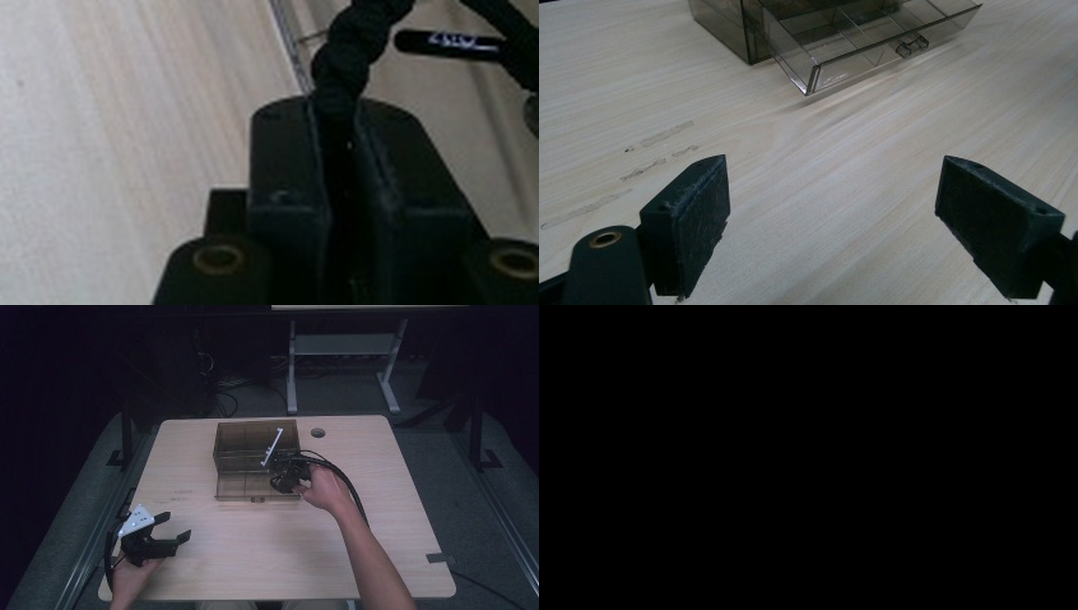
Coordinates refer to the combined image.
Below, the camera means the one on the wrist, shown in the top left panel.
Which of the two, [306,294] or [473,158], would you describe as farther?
[473,158]

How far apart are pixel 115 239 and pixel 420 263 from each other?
0.129m

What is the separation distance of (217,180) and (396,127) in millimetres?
103

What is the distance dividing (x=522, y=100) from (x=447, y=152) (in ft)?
0.084

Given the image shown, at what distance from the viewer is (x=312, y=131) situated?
87mm

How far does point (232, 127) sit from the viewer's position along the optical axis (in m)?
0.186

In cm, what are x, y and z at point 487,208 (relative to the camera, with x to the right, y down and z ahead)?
(6.1, 1.5, 19.0)

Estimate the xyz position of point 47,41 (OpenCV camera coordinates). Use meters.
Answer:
(-0.062, -0.031, 0.184)

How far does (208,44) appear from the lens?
0.607 ft

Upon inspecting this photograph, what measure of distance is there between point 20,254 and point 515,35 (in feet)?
0.489

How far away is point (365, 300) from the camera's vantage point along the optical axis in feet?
0.265

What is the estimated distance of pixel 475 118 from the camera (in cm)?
18.9

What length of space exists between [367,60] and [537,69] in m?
0.022

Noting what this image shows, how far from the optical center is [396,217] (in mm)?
72

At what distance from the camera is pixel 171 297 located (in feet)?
0.211

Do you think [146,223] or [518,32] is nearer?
[518,32]

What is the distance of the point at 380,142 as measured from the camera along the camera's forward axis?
0.085 meters

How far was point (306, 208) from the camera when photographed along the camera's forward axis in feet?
0.241

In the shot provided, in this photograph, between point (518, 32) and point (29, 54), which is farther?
point (29, 54)

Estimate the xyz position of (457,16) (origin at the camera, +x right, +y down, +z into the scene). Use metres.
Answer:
(0.053, -0.039, 0.189)

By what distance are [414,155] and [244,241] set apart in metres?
0.024
